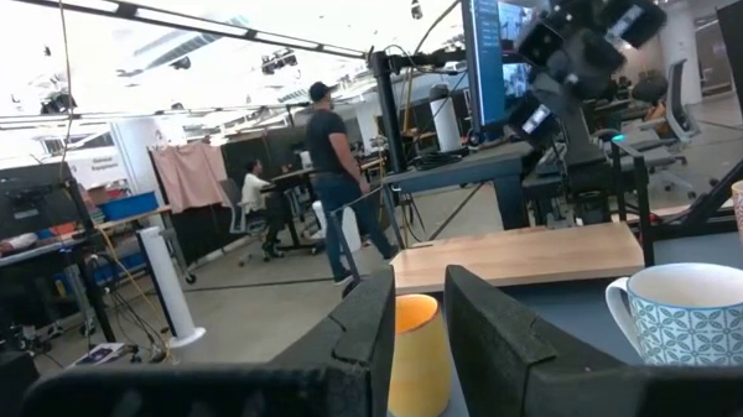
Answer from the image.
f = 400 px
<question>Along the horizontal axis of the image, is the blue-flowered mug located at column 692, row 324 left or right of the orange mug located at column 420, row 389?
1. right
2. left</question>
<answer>1</answer>
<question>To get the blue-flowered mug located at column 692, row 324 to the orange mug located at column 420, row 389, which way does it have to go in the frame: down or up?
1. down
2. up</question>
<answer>1</answer>
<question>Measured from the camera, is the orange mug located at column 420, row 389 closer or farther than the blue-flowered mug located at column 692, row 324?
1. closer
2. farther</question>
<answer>2</answer>
